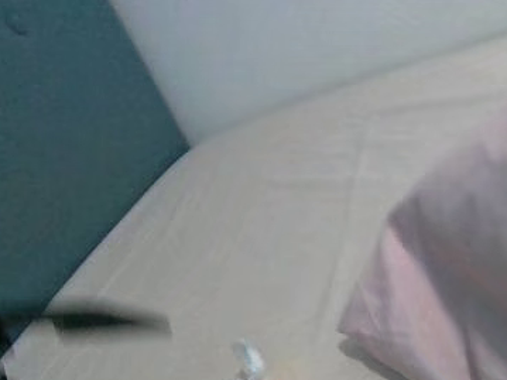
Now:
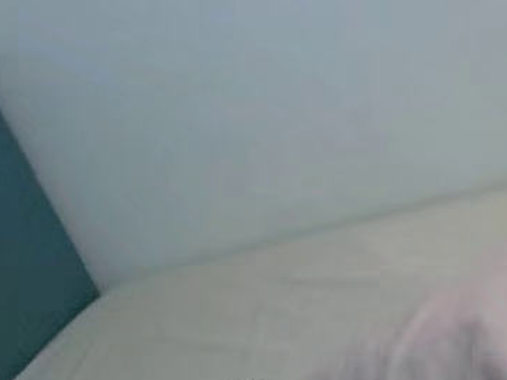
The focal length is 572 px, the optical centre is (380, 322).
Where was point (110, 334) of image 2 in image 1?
[202, 183]
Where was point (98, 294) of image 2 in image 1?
[187, 146]
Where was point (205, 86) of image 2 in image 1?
out of view
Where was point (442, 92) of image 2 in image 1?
out of view
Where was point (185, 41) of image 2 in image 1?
out of view
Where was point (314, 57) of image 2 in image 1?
out of view
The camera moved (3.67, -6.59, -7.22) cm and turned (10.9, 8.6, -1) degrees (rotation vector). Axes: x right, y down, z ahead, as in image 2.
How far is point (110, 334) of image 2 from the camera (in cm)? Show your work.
In image 1: (202, 183)
Lens distortion: small
With the camera's turn undone = (202, 183) rotated by (-10.9, -8.6, 1) degrees = (111, 286)
Disparity in y = 286 - 334 = -48 px
Pixels from centre = 286 - 322 = -36 px
Depth = (focal length * move down - pixels from centre * move ahead) / disparity = (572 * (-6.59) - (-36) * (-7.22)) / (-48) = (-3769.48 - 259.92) / (-48) = -4029.4 / (-48) = 83.9 cm
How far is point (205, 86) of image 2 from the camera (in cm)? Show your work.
In image 1: out of view, so can't triangulate
Estimated depth ~ 85.5 cm
